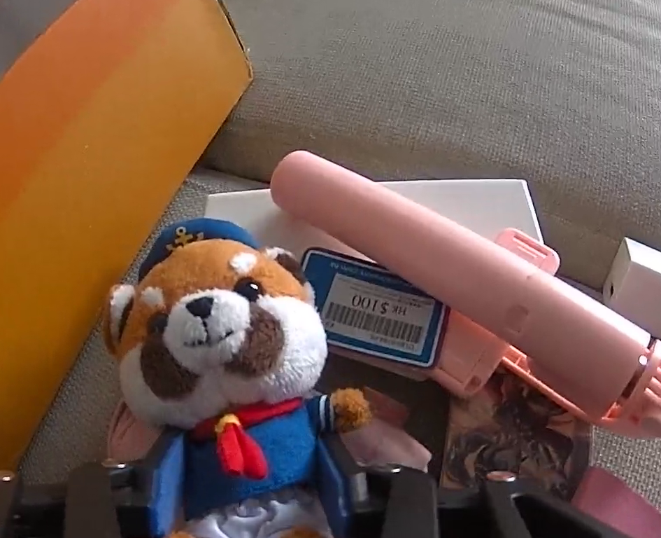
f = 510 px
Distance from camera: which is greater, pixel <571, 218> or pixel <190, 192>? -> Pixel <190, 192>
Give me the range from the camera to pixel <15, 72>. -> 16.4 centimetres
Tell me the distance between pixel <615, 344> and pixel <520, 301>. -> 3.5 centimetres
